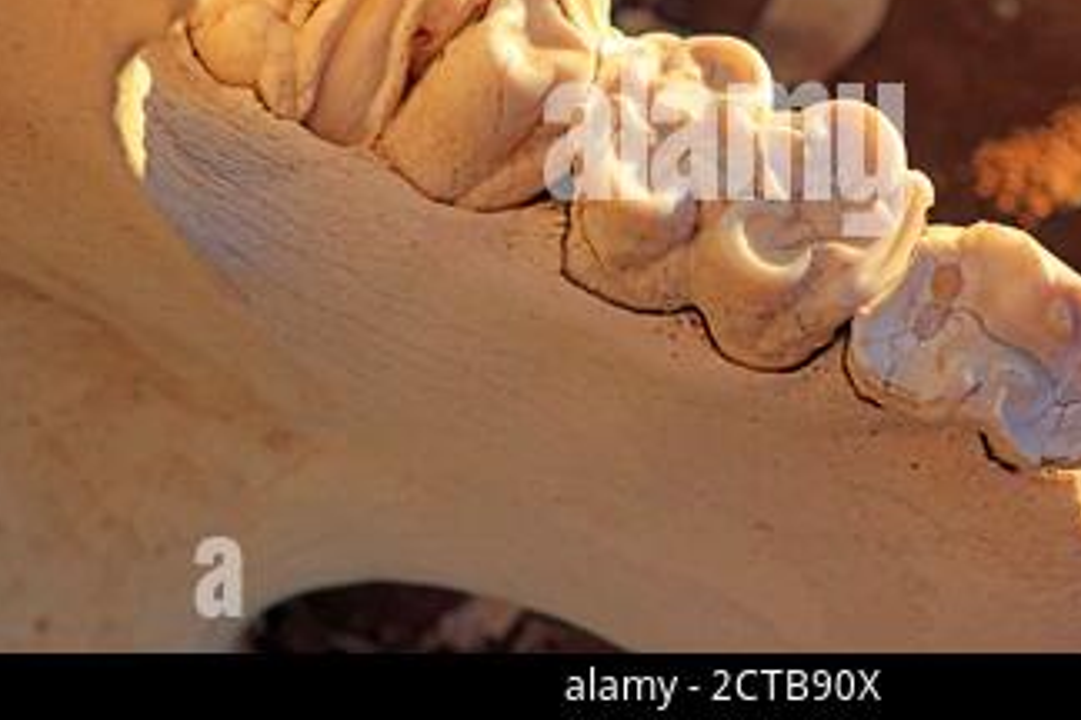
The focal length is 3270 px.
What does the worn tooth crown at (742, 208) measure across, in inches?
1.2

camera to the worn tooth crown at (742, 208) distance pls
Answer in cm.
38.1

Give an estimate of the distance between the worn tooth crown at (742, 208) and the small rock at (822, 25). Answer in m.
0.234

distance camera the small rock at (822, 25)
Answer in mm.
613

